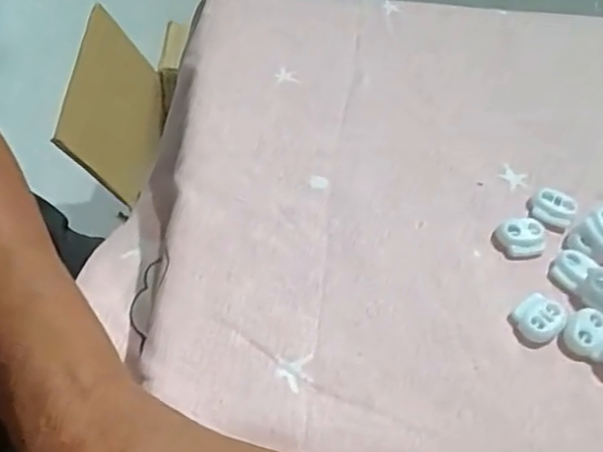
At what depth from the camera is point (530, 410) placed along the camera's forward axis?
0.819 feet

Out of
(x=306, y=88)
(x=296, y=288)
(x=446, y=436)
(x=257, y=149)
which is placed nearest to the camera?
(x=446, y=436)

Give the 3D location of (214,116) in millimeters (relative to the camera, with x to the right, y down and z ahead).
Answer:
(-44, -55, 326)

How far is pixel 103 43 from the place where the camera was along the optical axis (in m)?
0.687

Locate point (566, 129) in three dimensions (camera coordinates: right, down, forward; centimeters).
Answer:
(14.0, -5.1, 34.2)

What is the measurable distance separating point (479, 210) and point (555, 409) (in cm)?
9.7

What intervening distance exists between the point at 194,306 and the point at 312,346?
0.051m

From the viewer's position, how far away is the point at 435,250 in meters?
0.288

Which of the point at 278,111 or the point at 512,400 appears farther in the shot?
the point at 278,111

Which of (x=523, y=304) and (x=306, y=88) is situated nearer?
(x=523, y=304)

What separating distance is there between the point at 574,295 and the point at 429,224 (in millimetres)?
69

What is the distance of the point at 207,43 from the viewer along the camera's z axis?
36.2 cm

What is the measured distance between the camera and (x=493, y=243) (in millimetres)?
294

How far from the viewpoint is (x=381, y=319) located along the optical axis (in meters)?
0.265

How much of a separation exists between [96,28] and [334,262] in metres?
0.507

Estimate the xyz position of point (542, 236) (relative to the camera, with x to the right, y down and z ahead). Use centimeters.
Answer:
(11.0, 0.5, 29.5)

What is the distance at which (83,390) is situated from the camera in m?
0.170

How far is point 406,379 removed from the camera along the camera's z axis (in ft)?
0.820

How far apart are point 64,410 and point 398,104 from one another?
241 millimetres

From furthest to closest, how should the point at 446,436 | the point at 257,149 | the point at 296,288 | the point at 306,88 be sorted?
1. the point at 306,88
2. the point at 257,149
3. the point at 296,288
4. the point at 446,436

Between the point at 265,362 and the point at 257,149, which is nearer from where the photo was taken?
the point at 265,362

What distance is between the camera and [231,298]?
266mm

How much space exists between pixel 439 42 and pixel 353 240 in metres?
0.152
